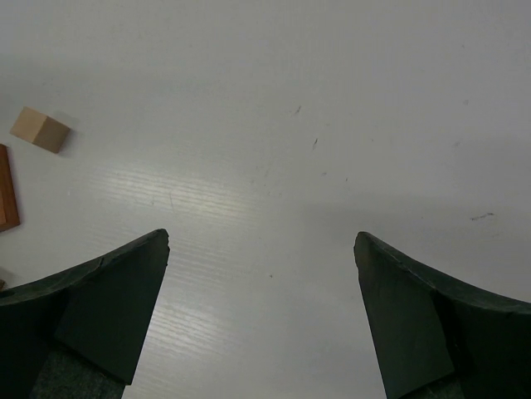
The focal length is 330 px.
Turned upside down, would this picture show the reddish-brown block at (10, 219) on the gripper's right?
yes
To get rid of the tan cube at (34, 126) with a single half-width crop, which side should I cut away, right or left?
left
